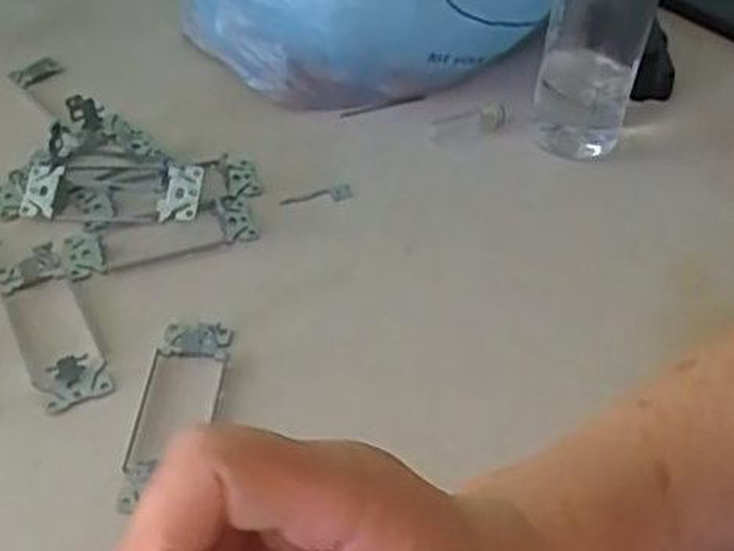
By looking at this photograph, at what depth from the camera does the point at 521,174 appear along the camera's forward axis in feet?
1.80

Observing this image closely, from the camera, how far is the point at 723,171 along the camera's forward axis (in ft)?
1.84

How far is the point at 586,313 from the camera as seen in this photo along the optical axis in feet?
1.56

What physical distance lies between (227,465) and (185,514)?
16 mm

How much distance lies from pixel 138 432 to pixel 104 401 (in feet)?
0.09

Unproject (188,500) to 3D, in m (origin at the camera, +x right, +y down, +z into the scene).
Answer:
(-0.044, 0.055, 0.215)

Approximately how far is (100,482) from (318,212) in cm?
20.5

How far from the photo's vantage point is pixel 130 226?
0.49 metres

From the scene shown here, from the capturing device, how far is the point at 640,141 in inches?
22.93

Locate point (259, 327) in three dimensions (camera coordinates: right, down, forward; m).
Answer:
(-0.056, 0.027, 0.457)

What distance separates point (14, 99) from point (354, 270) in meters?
0.27

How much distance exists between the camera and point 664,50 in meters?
0.61

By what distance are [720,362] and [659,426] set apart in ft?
0.15

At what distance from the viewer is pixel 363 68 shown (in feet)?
1.87

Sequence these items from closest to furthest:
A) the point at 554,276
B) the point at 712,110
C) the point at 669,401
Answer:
the point at 669,401, the point at 554,276, the point at 712,110

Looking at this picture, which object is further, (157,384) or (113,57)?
(113,57)

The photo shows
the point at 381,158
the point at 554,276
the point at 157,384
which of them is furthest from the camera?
the point at 381,158

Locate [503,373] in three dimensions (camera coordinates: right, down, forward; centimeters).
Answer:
(6.9, 4.9, 44.6)

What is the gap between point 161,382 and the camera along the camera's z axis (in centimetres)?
42.8

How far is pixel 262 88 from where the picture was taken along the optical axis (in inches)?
22.78

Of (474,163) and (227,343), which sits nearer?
(227,343)

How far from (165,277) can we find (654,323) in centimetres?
26.2

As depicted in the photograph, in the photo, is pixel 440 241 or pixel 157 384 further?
pixel 440 241
